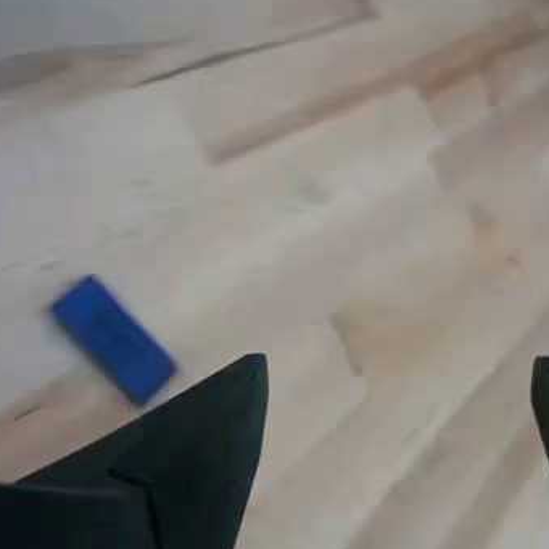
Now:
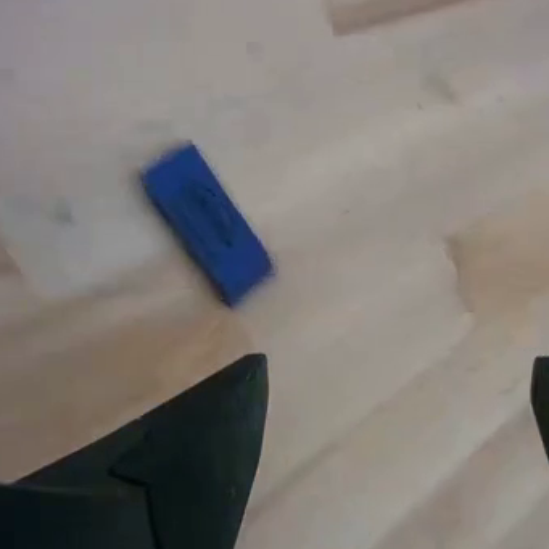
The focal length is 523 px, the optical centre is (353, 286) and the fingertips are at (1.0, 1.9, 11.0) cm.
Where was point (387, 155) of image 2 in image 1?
[267, 254]
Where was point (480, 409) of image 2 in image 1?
[386, 459]
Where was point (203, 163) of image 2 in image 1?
[103, 289]
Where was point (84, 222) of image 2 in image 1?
[3, 354]
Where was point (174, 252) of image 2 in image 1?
[85, 365]
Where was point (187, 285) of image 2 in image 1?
[98, 391]
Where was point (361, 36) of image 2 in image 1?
[235, 162]
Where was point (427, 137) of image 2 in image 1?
[304, 234]
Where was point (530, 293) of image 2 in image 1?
[418, 351]
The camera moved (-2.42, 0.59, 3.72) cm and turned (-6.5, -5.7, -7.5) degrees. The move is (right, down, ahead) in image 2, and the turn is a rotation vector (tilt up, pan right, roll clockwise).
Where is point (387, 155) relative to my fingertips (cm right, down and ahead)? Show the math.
Match in image 1: (267, 254)
Lens distortion: small
Without the rotation = (267, 254) rotated by (6.5, 5.7, 7.5) degrees = (328, 187)
Parallax in x = 328 - 387 = -59 px
Pixels from centre = 328 - 353 = -25 px
Depth = (focal length · move right - pixels from centre · move ahead) / parallax = (523 · (-2.42) - (-25) · 3.72) / (-59) = (-1265.66 - (-93)) / (-59) = -1172.66 / (-59) = 19.9 cm
Right of the camera = (x - centre x) · depth / focal length = (387 - 353) · 19.9 / 523 = 1.3 cm
Down from the camera = (y - centre y) · depth / focal length = (155 - 286) · 19.9 / 523 = -5.0 cm
From the fingertips = (right, down, depth) - fingertips = (1.3, -5.0, 19.9) - (1.0, 1.9, 11.0) = (0.3, -6.9, 8.9) cm
Would closing now pinch that exact spot? no
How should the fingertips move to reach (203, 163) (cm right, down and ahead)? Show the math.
Match in image 1: (103, 289)
Lens distortion: small
Without the rotation = (103, 289) rotated by (6.5, 5.7, 7.5) degrees = (168, 202)
Parallax in y = 202 - 163 = 39 px
Pixels from centre = 202 - 286 = -84 px
Depth = (focal length · move down - pixels from centre · move ahead) / parallax = (523 · 0.59 - (-84) · 3.72) / 39 = (308.57 - (-312.48)) / 39 = 621.05 / 39 = 15.9 cm
Right of the camera = (x - centre x) · depth / focal length = (203 - 353) · 15.9 / 523 = -4.6 cm
Down from the camera = (y - centre y) · depth / focal length = (163 - 286) · 15.9 / 523 = -3.7 cm
From the fingertips = (right, down, depth) - fingertips = (-4.6, -3.7, 15.9) - (1.0, 1.9, 11.0) = (-5.6, -5.6, 4.9) cm
Would closing now pinch that exact spot? no
